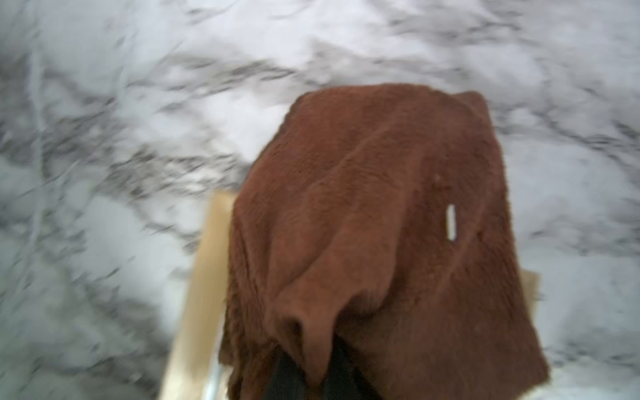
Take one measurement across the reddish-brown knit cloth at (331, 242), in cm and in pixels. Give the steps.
Actual size ≈ 12.4 cm
Edge pixels: (230, 242), (513, 242)
Size in pixels = 513 - 230 = 283 px
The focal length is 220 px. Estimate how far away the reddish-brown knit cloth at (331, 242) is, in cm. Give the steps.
Depth = focal length · actual size / size in pixels = 220 · 12.4 / 283 = 9.6 cm
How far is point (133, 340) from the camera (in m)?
0.110
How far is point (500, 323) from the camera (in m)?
0.093
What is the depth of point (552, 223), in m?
0.112
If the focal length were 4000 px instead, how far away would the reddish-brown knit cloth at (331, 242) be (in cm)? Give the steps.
Depth = focal length · actual size / size in pixels = 4000 · 12.4 / 283 = 175.3 cm
